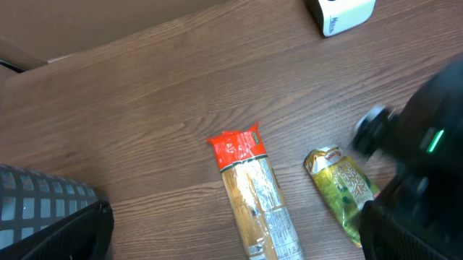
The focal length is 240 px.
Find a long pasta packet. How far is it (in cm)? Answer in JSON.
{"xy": [265, 227], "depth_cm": 33.5}
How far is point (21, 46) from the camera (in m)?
0.60
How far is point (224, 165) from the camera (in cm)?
37.9
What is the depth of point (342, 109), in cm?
39.5
